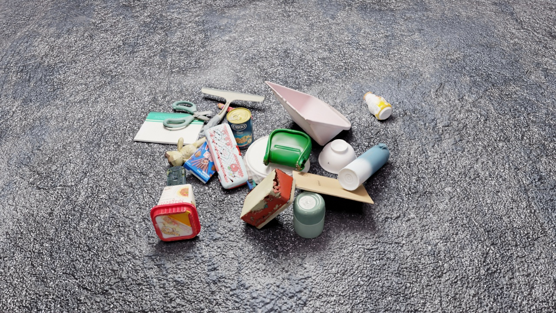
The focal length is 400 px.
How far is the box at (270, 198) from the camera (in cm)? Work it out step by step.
Opposite edges: (245, 222), (292, 177)
Real span across the view ≈ 16.6 cm
Span in the image = √((292 - 245)² + (222 - 177)²) = 65 px
Distance = focal length · real span / span in the image = 400 · 16.6 / 65 = 102.2 cm
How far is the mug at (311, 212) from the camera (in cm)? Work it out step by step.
Opposite edges: (309, 191), (309, 238)
Real span across the view ≈ 12.1 cm
Span in the image = 238 - 191 = 47 px
Distance = focal length · real span / span in the image = 400 · 12.1 / 47 = 103.0 cm
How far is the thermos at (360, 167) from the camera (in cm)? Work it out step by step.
Opposite edges: (340, 184), (388, 149)
Real span across the view ≈ 16.7 cm
Span in the image = √((388 - 340)² + (184 - 149)²) = 59 px
Distance = focal length · real span / span in the image = 400 · 16.7 / 59 = 113.2 cm
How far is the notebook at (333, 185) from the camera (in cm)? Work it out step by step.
Opposite edges: (294, 178), (368, 194)
Real span across the view ≈ 20.5 cm
Span in the image = √((368 - 294)² + (194 - 178)²) = 76 px
Distance = focal length · real span / span in the image = 400 · 20.5 / 76 = 107.9 cm
